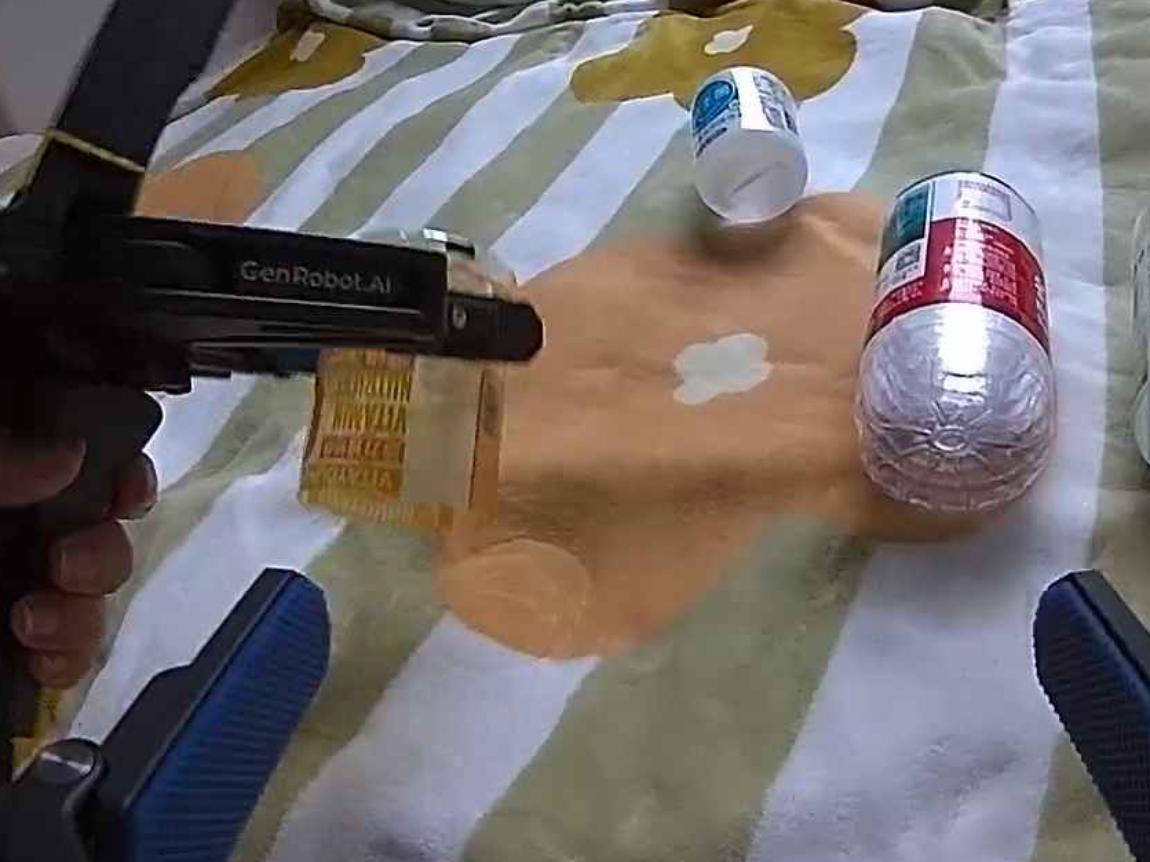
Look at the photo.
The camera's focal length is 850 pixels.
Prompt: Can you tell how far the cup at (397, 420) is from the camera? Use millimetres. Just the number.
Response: 216

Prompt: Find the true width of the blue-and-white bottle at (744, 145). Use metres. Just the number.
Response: 0.058

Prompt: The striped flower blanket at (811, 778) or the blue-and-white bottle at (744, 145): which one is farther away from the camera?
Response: blue-and-white bottle

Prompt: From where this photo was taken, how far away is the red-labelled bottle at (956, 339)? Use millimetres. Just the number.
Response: 246

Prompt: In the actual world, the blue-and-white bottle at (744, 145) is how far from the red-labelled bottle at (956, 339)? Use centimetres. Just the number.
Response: 21.7

